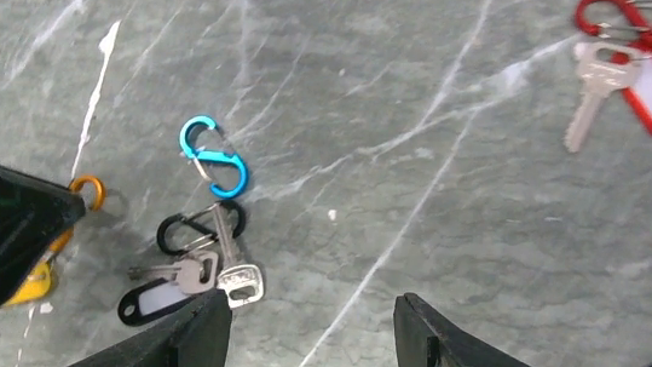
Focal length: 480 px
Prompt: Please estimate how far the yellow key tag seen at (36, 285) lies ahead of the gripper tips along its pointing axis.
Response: About 7.2 centimetres.

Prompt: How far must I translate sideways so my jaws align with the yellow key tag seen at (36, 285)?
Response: 16.7 centimetres left.

